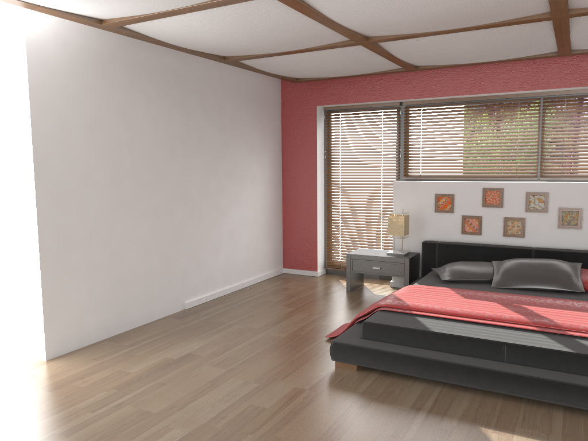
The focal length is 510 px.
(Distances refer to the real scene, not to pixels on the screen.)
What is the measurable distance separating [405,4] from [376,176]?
324 centimetres

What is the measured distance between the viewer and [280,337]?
4.14 meters

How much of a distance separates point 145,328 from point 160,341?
1.31 ft

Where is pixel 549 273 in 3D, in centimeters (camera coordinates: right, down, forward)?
(216, 45, 432)

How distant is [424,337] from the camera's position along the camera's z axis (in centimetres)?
333

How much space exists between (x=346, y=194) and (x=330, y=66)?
1855 mm

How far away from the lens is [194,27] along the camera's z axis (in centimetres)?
351

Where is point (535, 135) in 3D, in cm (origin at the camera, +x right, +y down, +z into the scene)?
(249, -87, 526)

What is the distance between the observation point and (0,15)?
3.54m

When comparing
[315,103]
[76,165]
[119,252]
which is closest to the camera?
[76,165]

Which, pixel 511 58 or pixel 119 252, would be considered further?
pixel 511 58

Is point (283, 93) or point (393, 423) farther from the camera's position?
point (283, 93)

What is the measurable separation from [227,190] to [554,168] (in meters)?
3.38

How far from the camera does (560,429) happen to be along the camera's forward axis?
8.77ft

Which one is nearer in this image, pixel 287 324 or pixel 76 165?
pixel 76 165

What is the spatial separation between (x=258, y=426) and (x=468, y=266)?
2783 mm

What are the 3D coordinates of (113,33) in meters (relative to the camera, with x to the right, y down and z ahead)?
(-1.45, -1.50, 4.08)

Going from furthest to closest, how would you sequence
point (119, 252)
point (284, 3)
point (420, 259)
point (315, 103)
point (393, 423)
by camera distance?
point (315, 103)
point (420, 259)
point (119, 252)
point (284, 3)
point (393, 423)

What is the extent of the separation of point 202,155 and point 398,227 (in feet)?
7.13

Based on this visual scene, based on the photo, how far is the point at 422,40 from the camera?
4.03m

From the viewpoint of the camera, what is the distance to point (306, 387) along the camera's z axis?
10.5 feet

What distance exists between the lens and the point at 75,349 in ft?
12.8

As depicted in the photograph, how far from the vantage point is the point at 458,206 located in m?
5.37
